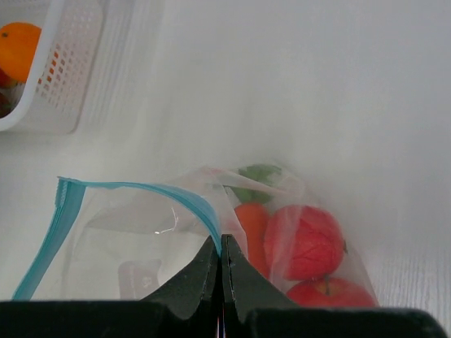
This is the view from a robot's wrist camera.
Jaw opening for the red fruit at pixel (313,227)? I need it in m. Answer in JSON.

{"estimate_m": 0.072}

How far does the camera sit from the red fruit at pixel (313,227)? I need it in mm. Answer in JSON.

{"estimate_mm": 288}

